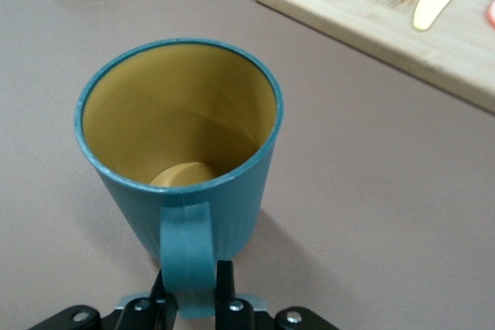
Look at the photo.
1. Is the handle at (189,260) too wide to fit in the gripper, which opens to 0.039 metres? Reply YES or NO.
NO
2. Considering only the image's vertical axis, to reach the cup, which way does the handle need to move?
up
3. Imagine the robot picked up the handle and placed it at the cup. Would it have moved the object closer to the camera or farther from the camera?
farther
